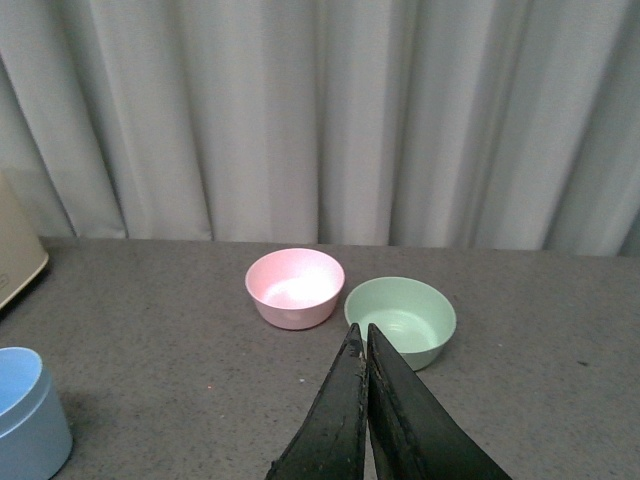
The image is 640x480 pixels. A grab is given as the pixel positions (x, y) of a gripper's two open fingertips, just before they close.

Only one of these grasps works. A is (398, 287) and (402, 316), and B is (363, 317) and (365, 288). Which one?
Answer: A

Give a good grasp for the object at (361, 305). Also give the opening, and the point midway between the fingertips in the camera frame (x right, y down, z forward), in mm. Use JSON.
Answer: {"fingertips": [[419, 338], [466, 367]], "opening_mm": 58, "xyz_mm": [129, 114, 422]}

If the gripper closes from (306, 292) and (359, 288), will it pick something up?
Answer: Yes

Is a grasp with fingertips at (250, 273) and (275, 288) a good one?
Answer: Yes

